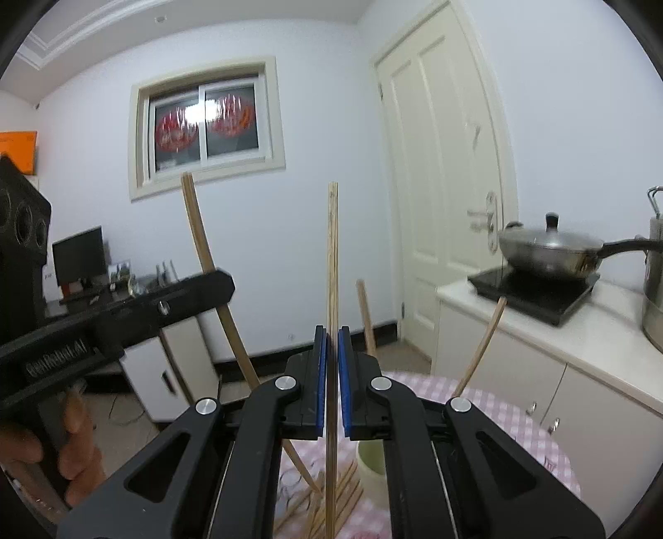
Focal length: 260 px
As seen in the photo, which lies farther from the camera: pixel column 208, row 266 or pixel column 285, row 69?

pixel column 285, row 69

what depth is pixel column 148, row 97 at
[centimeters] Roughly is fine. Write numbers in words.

one hundred ten centimetres

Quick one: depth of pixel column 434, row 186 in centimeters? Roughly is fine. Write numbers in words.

one hundred eighteen centimetres

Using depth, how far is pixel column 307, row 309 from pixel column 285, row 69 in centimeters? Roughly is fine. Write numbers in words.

one hundred sixty-one centimetres

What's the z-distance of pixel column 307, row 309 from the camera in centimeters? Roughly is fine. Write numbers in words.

one hundred sixty-five centimetres

